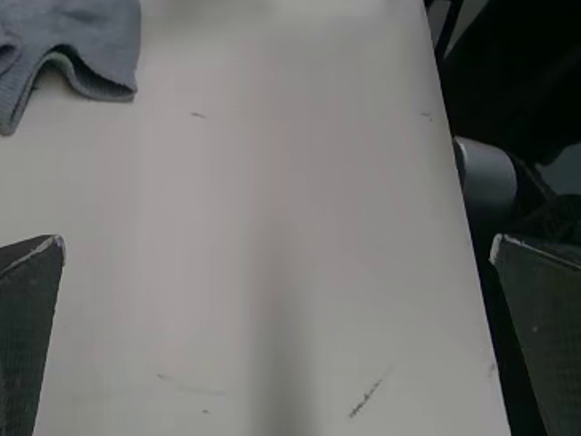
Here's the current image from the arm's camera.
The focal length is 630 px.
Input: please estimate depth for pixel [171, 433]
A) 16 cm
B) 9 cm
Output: A) 16 cm
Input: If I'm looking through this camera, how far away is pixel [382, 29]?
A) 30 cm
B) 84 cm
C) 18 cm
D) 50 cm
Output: A) 30 cm
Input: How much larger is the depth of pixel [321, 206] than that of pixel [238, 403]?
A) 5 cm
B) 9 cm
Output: A) 5 cm
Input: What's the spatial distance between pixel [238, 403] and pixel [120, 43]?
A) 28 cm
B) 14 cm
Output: B) 14 cm
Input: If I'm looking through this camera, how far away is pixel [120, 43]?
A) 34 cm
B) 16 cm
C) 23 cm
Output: C) 23 cm
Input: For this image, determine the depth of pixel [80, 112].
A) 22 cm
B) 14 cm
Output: A) 22 cm
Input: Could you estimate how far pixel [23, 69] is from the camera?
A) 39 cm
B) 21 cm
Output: B) 21 cm
